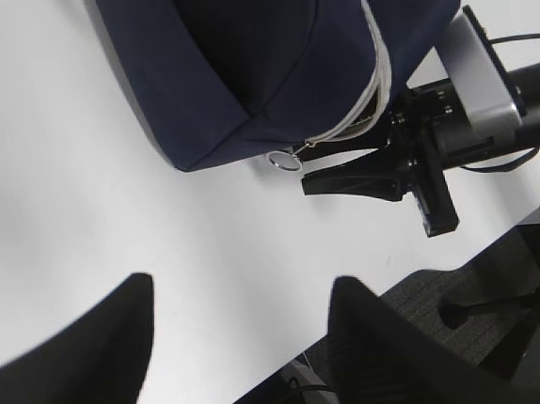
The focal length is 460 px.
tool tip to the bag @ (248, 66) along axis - 0.153 meters
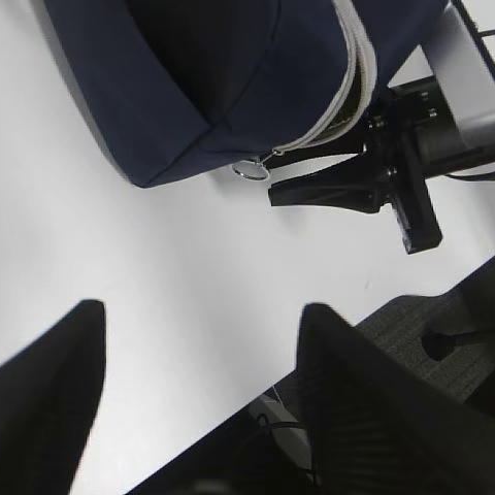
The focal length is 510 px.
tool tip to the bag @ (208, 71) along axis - 0.154 meters
